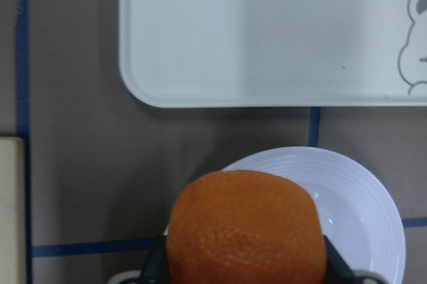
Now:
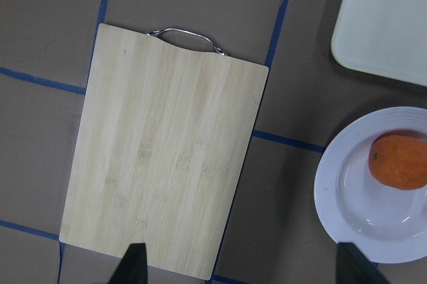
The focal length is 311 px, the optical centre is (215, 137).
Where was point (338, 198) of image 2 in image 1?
out of view
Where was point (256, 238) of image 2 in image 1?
out of view
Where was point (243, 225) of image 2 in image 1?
out of view
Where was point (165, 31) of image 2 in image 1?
out of view
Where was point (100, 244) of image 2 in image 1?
out of view
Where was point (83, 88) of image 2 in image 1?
out of view
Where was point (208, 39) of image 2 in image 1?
out of view
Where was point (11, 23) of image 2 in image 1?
out of view
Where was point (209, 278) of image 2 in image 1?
out of view
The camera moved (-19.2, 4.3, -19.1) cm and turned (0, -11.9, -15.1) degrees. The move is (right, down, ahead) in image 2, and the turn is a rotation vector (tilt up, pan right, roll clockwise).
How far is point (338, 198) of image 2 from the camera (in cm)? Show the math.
Match in image 1: out of view, so can't triangulate
Depth: about 44.3 cm
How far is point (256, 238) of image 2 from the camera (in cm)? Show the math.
Match in image 1: out of view, so can't triangulate
Depth: about 47.5 cm
